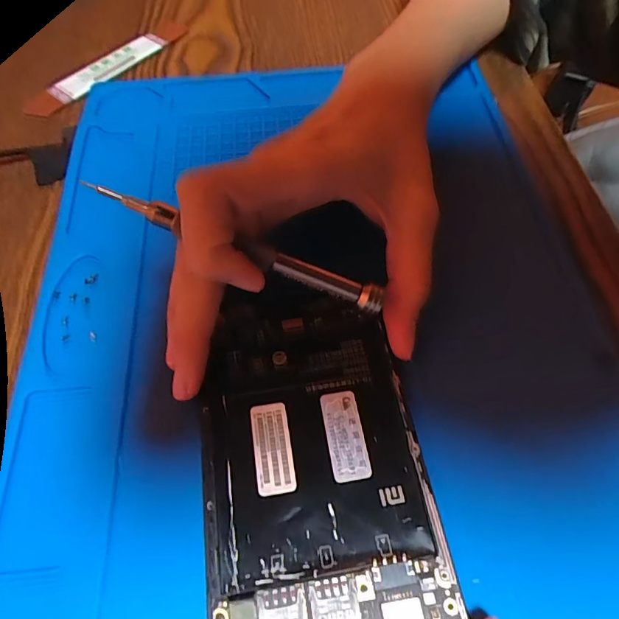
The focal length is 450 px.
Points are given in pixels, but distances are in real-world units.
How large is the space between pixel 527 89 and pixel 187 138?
0.198 metres

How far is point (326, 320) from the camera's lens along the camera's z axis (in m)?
0.179

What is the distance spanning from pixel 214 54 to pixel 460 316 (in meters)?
0.232

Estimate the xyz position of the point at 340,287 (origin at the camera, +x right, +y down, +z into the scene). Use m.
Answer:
(0.011, -0.008, 0.158)

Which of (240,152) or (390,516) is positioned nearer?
(390,516)

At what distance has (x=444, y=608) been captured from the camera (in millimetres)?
128

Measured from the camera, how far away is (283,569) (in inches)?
5.34

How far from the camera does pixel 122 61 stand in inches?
11.17

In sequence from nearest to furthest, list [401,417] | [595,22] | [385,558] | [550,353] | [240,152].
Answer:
[385,558] < [401,417] < [550,353] < [240,152] < [595,22]

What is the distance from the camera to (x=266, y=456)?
0.505 feet

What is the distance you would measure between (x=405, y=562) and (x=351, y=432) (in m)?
0.042

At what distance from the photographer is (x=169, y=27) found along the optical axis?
11.69 inches

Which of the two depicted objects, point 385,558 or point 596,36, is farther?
point 596,36

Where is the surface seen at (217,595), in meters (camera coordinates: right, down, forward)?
(-0.027, 0.083, 0.132)

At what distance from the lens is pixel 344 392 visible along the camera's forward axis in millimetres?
165

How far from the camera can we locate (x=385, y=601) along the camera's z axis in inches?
5.06

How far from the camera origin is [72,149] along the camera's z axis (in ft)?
0.789

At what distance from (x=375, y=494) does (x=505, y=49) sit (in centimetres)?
27.3

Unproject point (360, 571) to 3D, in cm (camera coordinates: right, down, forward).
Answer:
(1.5, 7.8, 13.4)

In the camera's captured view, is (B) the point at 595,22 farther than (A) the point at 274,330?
Yes

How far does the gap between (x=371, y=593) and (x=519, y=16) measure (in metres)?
0.302

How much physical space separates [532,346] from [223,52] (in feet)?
0.841

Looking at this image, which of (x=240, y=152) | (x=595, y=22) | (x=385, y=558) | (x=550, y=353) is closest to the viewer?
(x=385, y=558)
